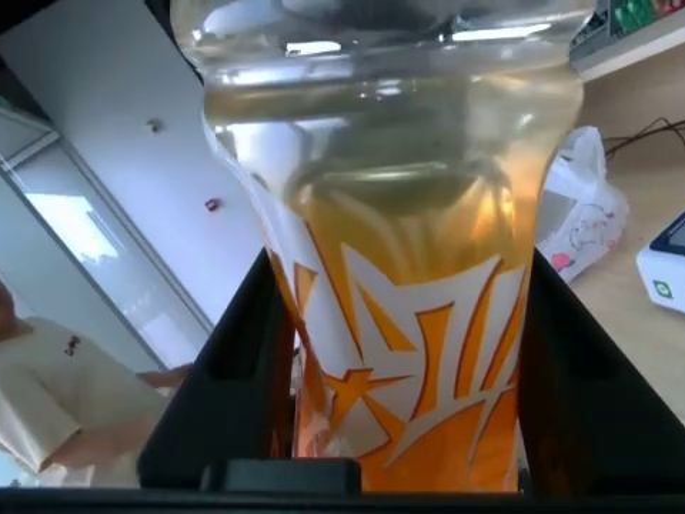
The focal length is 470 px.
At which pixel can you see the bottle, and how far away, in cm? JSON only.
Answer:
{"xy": [393, 286], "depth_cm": 7.8}

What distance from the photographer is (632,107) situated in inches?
33.46

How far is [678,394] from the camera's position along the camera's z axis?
1.105 feet

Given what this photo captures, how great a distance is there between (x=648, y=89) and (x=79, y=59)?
3.19m

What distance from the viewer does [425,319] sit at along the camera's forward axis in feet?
0.26

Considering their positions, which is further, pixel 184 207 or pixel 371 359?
pixel 184 207

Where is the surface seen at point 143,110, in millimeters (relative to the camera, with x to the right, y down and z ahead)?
(-1265, -929, 3025)

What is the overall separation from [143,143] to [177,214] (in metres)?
0.50

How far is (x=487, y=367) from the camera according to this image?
86 mm

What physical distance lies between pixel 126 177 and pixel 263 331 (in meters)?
3.38

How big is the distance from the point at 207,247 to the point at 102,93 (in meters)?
1.16

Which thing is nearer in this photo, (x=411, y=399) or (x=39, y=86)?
(x=411, y=399)

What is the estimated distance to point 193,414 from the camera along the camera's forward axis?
73 millimetres

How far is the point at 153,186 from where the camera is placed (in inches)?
123.05

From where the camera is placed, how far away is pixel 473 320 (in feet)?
0.27

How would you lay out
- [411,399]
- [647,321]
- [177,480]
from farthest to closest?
[647,321]
[411,399]
[177,480]

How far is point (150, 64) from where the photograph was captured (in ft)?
9.80

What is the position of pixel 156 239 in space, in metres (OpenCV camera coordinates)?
(-1.249, -0.116, 3.191)
